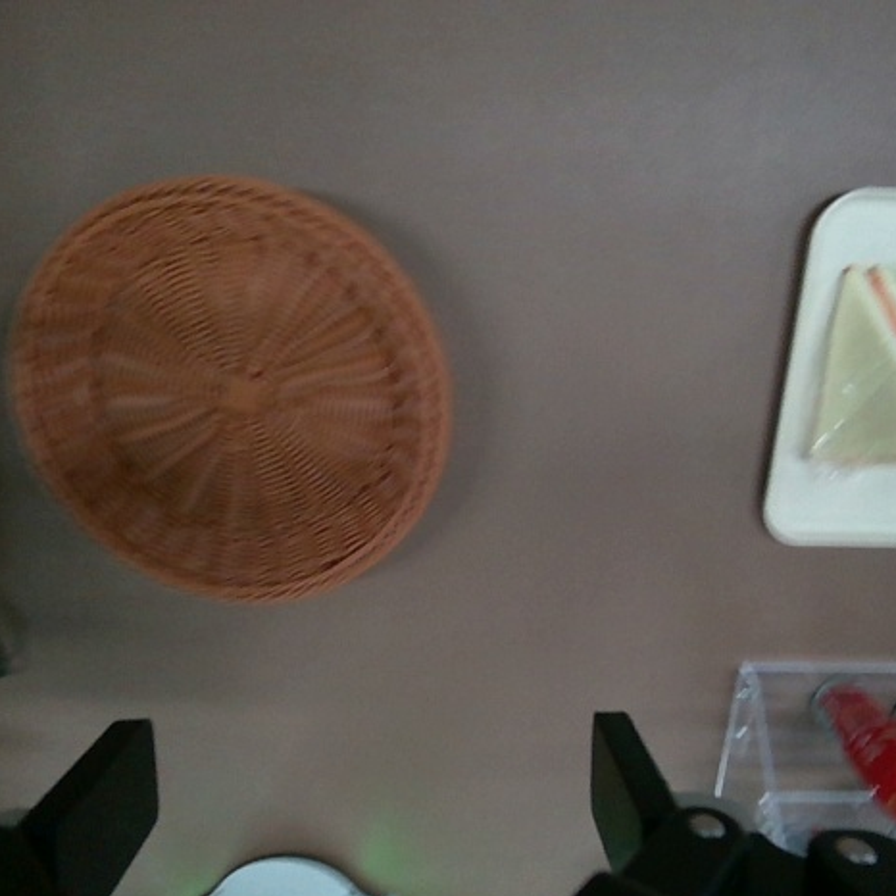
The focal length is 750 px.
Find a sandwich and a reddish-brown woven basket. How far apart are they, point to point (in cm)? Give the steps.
Sandwich: at (887, 375), depth ≈ 55.6 cm
Reddish-brown woven basket: at (233, 385), depth ≈ 54.1 cm
Gap across the image ≈ 48.4 cm
Depth gap = 55.6 - 54.1 = 1.5 cm
Straight-line distance = √(gap across the image² + depth gap²) = √(48.4² + 1.5²) = 48.4 cm
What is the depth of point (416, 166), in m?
0.503
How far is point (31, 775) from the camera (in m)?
0.668
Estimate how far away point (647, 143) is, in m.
0.501
